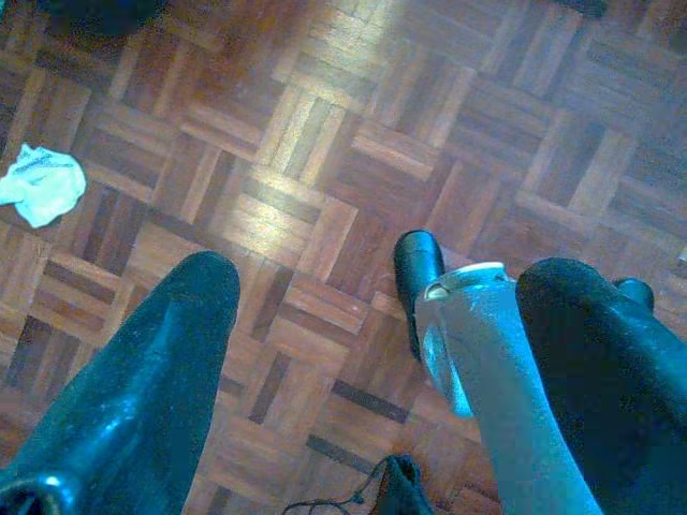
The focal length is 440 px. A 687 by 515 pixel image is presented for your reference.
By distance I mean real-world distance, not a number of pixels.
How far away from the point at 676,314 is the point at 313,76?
0.644 metres

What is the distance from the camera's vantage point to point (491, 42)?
62.1 centimetres

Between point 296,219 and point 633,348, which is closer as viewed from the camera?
point 633,348

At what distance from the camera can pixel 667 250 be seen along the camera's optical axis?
24.80 inches

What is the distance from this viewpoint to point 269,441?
2.319 feet

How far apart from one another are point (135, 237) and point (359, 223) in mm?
356

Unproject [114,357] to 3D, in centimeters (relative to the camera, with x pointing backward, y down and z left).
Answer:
(-6.0, 1.4, 3.2)

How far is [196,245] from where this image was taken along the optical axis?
0.681 meters

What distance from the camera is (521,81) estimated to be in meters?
0.624

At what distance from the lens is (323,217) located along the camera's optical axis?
661 millimetres

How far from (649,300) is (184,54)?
785 millimetres

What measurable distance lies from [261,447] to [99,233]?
0.437 m

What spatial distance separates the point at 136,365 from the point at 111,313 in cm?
73.9

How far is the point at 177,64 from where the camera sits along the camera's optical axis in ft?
2.139

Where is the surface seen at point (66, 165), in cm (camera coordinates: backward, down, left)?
(-66.9, -14.3, 43.5)

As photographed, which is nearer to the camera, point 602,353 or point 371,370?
point 602,353

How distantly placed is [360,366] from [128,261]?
407 mm

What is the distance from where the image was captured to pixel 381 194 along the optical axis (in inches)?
25.65

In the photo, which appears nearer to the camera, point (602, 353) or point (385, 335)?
point (602, 353)

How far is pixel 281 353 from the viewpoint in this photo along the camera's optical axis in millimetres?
689

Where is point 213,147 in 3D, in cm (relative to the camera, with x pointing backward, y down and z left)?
(-66.2, -16.9, 20.3)
